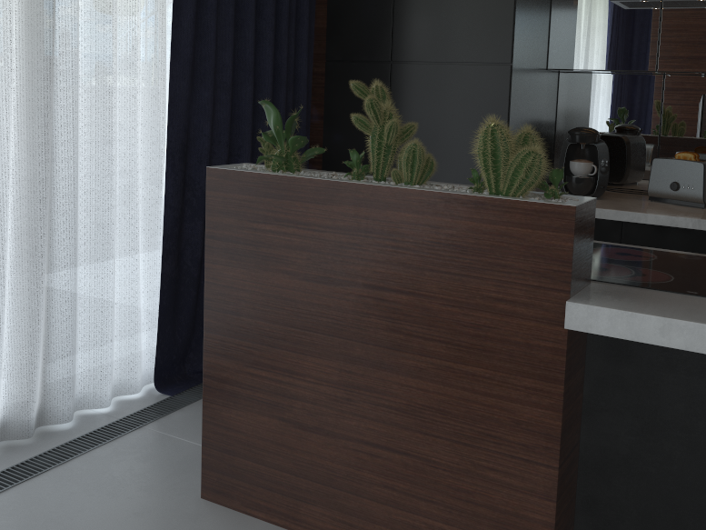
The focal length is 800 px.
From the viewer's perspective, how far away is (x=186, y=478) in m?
2.54

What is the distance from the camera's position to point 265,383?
2.23m

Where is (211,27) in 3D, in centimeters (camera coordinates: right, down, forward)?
(-56, -93, 308)

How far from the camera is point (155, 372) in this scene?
3194mm

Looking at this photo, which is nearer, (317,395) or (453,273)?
(453,273)

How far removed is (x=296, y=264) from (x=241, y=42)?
152 cm

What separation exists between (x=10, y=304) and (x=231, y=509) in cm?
99

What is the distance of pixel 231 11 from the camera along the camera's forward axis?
316 centimetres

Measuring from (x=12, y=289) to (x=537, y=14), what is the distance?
240cm

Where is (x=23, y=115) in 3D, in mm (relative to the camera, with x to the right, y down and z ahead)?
(-1051, -475, 2559)

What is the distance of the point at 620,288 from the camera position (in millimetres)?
1854

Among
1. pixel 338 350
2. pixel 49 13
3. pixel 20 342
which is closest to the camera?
pixel 338 350

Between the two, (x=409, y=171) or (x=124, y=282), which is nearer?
(x=409, y=171)

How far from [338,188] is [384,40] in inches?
68.9

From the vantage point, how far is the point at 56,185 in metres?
2.71

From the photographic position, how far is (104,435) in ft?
9.26

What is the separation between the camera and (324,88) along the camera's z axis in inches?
148

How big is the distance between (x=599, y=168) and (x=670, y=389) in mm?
1731

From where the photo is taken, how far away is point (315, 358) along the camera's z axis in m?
2.13

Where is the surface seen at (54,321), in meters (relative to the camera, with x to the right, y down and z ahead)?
(-1.01, 0.19, 2.80)

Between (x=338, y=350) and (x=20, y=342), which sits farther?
(x=20, y=342)

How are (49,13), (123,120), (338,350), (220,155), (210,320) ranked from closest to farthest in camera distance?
(338,350) < (210,320) < (49,13) < (123,120) < (220,155)

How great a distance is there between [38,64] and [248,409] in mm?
1275
